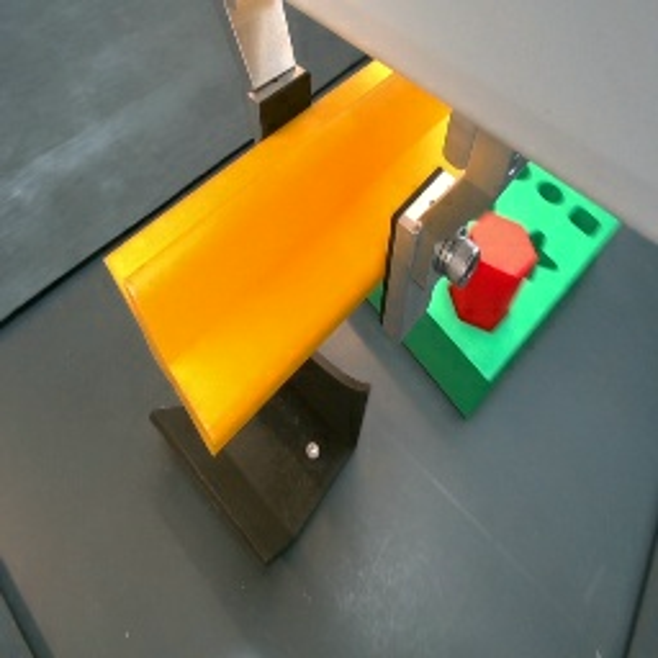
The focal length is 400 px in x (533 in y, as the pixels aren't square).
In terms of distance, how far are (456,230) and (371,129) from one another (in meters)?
0.055

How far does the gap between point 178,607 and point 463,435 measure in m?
0.242

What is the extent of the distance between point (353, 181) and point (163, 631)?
25.3 centimetres

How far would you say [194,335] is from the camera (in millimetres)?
128

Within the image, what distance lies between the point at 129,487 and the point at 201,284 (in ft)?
0.764

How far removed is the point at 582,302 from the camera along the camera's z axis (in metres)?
0.417

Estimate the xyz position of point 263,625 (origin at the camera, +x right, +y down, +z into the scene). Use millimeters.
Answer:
(-39, 151, 270)

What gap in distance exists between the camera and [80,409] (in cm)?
33.0

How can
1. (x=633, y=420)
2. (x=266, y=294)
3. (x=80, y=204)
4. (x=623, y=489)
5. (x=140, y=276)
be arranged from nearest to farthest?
1. (x=140, y=276)
2. (x=266, y=294)
3. (x=623, y=489)
4. (x=633, y=420)
5. (x=80, y=204)

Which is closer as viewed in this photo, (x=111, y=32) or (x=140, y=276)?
(x=140, y=276)

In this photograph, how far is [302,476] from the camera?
31.0cm

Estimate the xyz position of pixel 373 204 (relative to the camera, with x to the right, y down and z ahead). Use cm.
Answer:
(2.0, -3.6, 15.3)

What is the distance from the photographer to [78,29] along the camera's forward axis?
39.4cm

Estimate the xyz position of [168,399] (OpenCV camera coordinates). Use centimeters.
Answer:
(-13.0, 4.5, 33.9)

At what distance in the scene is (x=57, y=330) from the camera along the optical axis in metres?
0.363

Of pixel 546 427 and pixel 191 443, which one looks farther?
pixel 546 427

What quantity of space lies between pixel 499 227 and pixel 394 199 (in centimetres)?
19.4

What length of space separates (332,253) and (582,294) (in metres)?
0.389

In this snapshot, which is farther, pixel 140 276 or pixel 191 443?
pixel 191 443

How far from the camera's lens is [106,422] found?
327 mm

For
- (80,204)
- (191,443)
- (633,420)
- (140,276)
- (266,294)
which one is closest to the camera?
(140,276)

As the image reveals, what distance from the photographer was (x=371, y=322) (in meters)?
0.388

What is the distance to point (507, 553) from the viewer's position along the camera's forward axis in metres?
0.300
